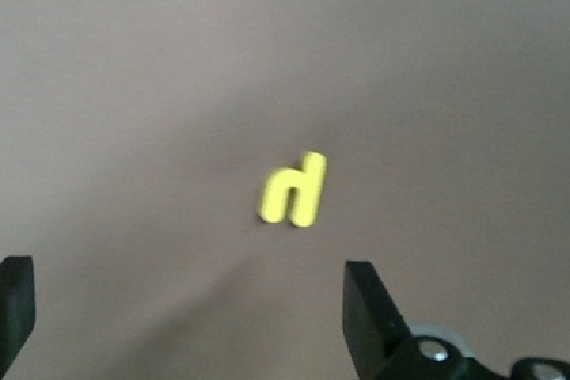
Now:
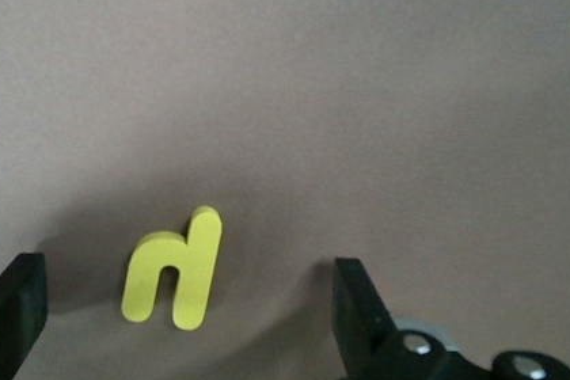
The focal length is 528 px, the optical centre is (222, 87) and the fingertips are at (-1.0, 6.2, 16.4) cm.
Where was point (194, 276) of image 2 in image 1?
[309, 193]
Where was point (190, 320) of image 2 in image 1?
[306, 220]
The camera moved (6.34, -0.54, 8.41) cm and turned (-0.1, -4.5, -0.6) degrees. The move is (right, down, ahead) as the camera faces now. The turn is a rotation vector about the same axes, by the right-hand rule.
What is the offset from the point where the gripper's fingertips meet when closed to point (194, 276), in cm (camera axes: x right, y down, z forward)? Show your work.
In image 1: (309, 193)
Lens distortion: small
Without the rotation = (309, 193) rotated by (0.1, 4.5, 0.6) degrees = (351, 195)
Shift in x = 351 − 194 = 157 px
Pixels from centre = 351 − 222 = 129 px
Depth = (focal length × move right − pixels from centre × move ahead) / shift = (528 × 6.34 − 129 × 8.41) / 157 = (3347.52 − 1084.89) / 157 = 2262.63 / 157 = 14.4 cm
Right of the camera = (x − centre x) × depth / focal length = (194 − 222) × 14.4 / 528 = -0.8 cm
Down from the camera = (y − centre y) × depth / focal length = (276 − 87) × 14.4 / 528 = 5.2 cm
Offset = (right, down, depth) − fingertips = (-0.8, 5.2, 14.4) − (-1.0, 6.2, 16.4) = (0.2, -1.0, -2.0) cm
Would the fingertips close on that exact spot? maybe
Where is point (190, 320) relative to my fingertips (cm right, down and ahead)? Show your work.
In image 1: (306, 220)
Lens distortion: small
Without the rotation = (306, 220) rotated by (0.1, 4.5, 0.6) degrees = (348, 222)
Shift in x = 348 − 190 = 158 px
Pixels from centre = 348 − 222 = 126 px
Depth = (focal length × move right − pixels from centre × move ahead) / shift = (528 × 6.34 − 126 × 8.41) / 158 = (3347.52 − 1059.66) / 158 = 2287.86 / 158 = 14.5 cm
Right of the camera = (x − centre x) × depth / focal length = (190 − 222) × 14.5 / 528 = -0.9 cm
Down from the camera = (y − centre y) × depth / focal length = (320 − 87) × 14.5 / 528 = 6.4 cm
Offset = (right, down, depth) − fingertips = (-0.9, 6.4, 14.5) − (-1.0, 6.2, 16.4) = (0.1, 0.2, -1.9) cm
Would the fingertips close on that exact spot? yes
